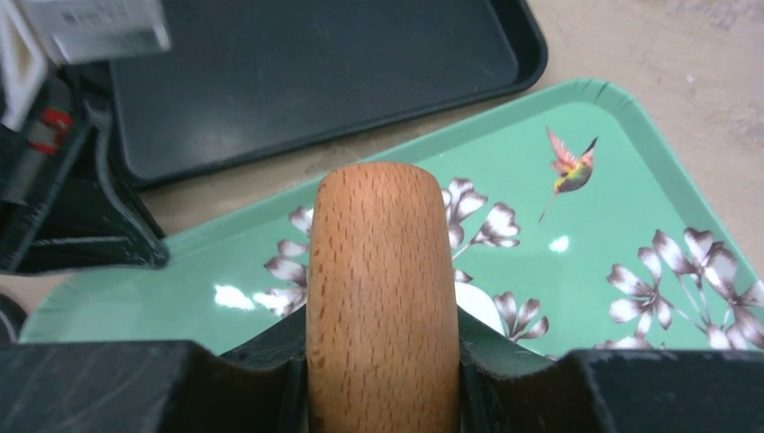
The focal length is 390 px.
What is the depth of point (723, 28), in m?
0.334
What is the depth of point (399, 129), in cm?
29.8
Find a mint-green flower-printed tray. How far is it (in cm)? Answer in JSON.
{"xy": [622, 272], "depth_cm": 27.1}
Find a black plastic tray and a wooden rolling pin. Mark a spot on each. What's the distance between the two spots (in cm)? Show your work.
Black plastic tray: pixel (285, 74), depth ≈ 30.7 cm
Wooden rolling pin: pixel (383, 327), depth ≈ 8.0 cm
Offset across the image ≈ 15.9 cm
Depth offset = 30.7 - 8.0 = 22.7 cm
Total distance = √(offset across the image² + depth offset²) = √(15.9² + 22.7²) = 27.7 cm
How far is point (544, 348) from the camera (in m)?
0.255
